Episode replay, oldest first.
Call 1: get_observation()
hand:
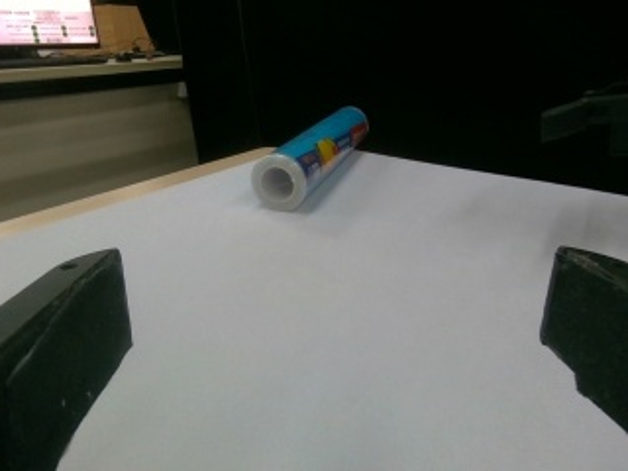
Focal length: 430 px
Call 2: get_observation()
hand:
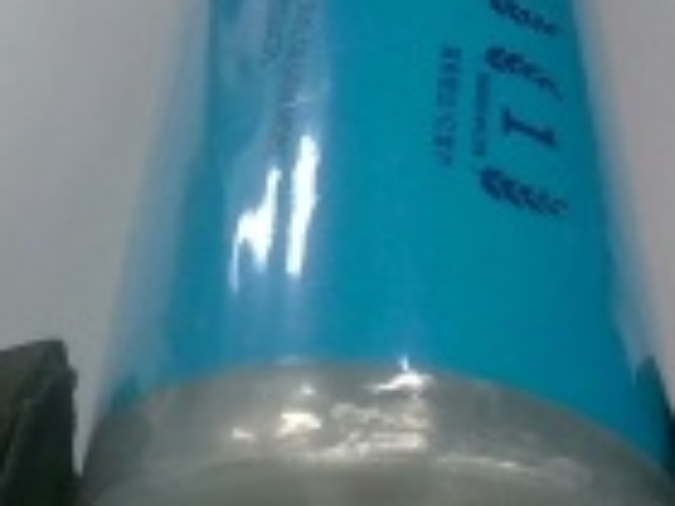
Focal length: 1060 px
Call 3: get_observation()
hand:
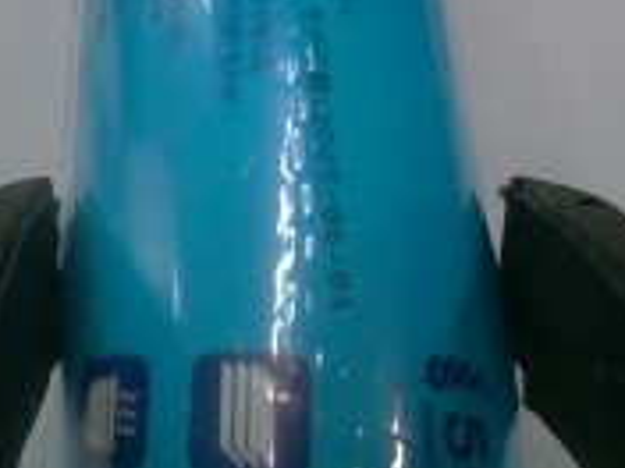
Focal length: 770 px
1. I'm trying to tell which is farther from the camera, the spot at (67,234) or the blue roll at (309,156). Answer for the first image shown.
the blue roll at (309,156)
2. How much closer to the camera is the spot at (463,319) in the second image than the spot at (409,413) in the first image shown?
135 mm
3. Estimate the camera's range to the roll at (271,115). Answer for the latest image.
75 mm
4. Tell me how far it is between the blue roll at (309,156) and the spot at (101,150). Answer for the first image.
1446 mm
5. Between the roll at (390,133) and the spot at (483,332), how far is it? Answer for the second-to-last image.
19 mm
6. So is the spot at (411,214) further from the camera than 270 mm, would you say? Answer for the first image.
yes
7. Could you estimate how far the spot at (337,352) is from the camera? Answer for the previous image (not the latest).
72 mm
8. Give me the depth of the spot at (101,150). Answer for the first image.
1605 mm
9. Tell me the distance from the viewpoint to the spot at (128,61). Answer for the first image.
1637 mm
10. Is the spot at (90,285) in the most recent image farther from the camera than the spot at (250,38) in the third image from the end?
no
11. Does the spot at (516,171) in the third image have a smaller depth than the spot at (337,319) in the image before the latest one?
no
